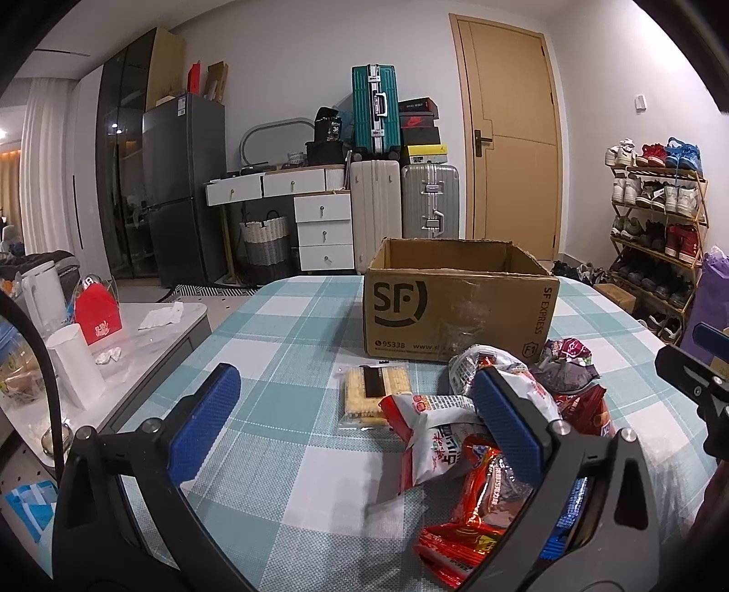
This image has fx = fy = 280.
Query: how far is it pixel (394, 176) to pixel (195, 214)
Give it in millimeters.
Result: About 1606mm.
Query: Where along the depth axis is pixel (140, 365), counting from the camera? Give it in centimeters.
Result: About 48.2cm.
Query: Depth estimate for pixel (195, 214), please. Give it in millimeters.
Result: About 1985mm.
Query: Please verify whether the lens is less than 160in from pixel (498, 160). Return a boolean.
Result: True
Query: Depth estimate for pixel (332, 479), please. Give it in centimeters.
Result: About 19.1cm.
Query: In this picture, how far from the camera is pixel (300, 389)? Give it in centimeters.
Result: About 30.5cm.
